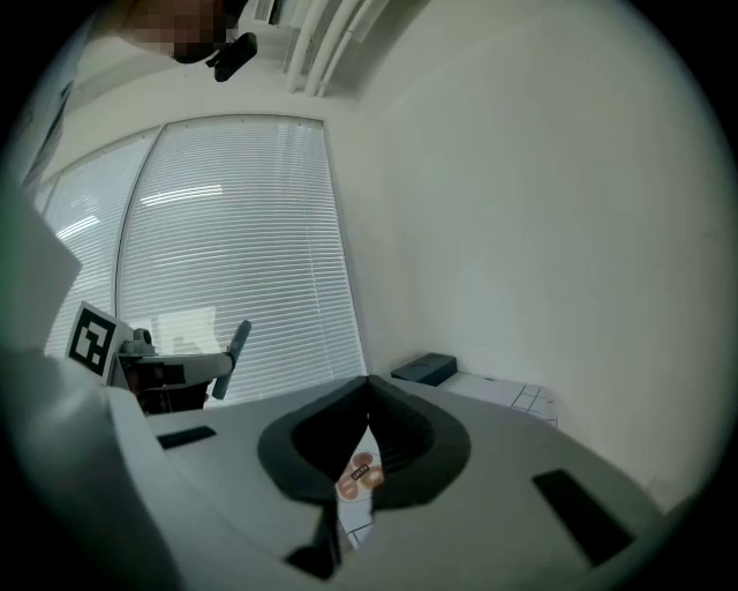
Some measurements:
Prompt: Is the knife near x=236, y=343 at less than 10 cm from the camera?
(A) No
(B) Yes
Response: A

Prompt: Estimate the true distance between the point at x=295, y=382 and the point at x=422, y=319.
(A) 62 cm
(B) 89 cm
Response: A

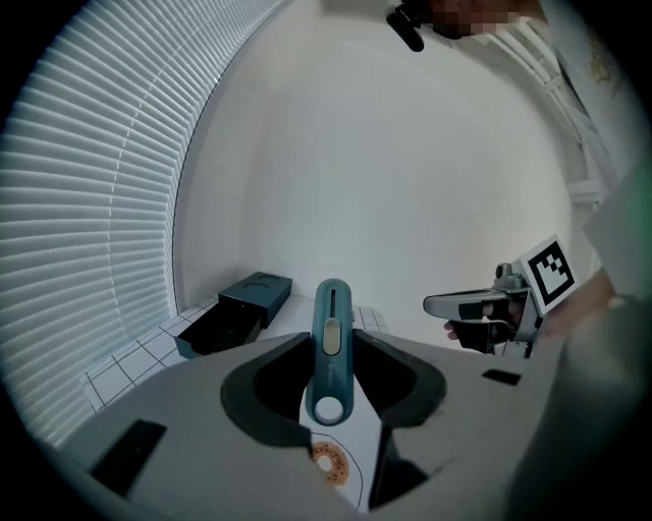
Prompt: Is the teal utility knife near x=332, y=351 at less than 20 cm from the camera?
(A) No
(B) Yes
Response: B

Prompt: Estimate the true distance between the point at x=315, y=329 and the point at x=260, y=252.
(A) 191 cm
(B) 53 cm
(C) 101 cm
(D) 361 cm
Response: B

